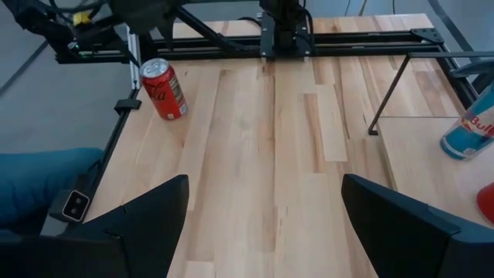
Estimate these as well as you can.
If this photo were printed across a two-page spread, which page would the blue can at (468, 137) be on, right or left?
right
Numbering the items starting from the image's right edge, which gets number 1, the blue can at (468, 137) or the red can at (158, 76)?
the blue can
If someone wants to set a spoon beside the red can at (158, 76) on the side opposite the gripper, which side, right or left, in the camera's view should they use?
left
